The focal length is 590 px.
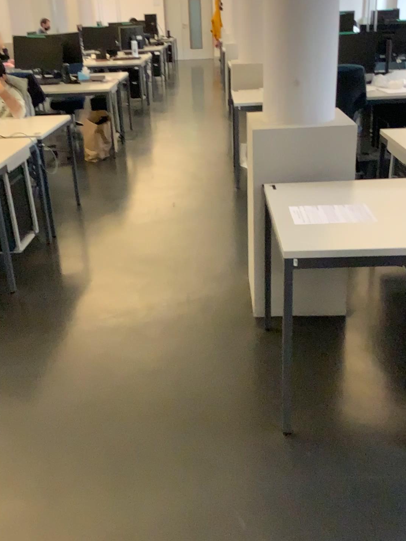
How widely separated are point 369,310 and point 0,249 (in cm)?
205

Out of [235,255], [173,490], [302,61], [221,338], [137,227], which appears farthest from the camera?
[137,227]

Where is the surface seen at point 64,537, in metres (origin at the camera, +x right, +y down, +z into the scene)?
(-0.42, 0.81, 1.83)

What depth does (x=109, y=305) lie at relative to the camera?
3250 mm

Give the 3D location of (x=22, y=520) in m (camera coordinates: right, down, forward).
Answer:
(-0.57, 0.78, 1.89)

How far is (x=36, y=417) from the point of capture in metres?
2.37

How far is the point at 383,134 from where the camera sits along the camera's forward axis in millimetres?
3401

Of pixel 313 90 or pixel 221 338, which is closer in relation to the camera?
pixel 313 90

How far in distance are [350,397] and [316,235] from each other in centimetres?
73

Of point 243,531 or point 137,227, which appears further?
point 137,227

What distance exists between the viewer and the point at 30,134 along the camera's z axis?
12.5 feet

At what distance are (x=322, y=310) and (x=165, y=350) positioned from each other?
0.79m

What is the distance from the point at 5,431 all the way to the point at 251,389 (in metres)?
0.99

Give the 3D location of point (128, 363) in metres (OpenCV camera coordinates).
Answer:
(-0.34, 0.42, 2.71)

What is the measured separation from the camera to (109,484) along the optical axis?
79.7 inches

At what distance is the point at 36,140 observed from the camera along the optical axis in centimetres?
380

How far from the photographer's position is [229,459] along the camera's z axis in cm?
212

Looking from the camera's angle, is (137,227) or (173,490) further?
(137,227)

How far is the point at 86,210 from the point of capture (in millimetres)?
4804

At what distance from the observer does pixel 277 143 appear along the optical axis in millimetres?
2689

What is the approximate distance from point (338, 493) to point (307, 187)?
48.2 inches

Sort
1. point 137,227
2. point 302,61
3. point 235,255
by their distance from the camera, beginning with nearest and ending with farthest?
point 302,61 < point 235,255 < point 137,227

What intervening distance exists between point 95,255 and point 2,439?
184cm
